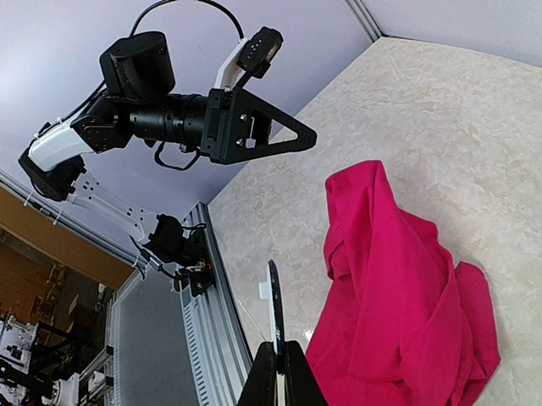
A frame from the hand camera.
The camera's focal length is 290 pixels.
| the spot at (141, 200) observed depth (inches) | 30.3 |
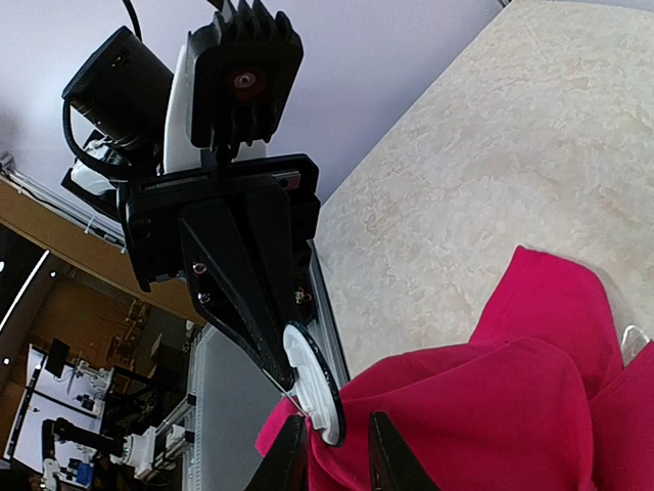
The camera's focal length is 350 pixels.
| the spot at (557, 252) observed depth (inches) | 12.0 |
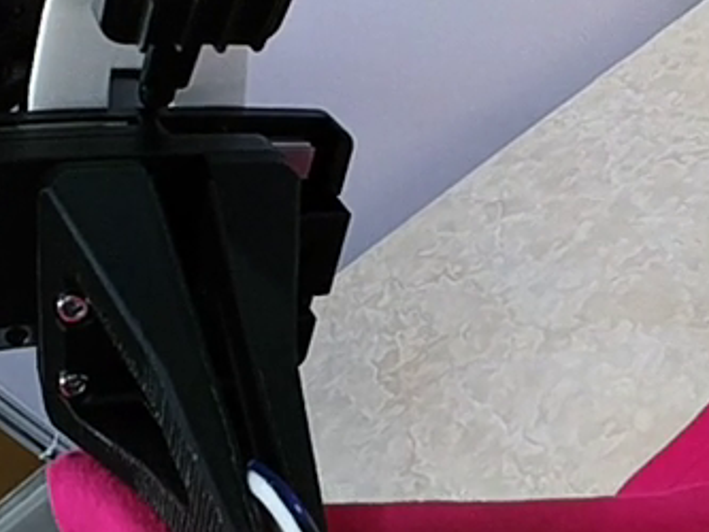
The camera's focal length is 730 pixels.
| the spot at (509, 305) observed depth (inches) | 23.6 |
